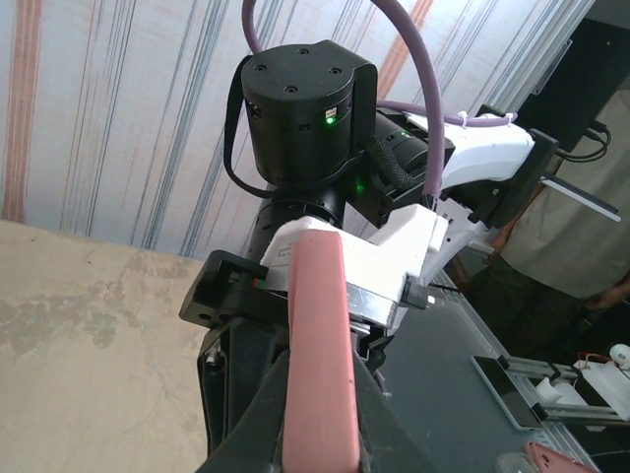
Looking through the camera, pixel (563, 66) is about 783 mm away.
Looking through the camera, pixel (360, 49) is about 644 mm away.
The distance from the camera to pixel (138, 422) is 432 mm.
From the camera's viewpoint, the closer of pixel (450, 322) and pixel (516, 136) is pixel (516, 136).
Along the camera's viewing axis, pixel (557, 427) is 760 mm out.
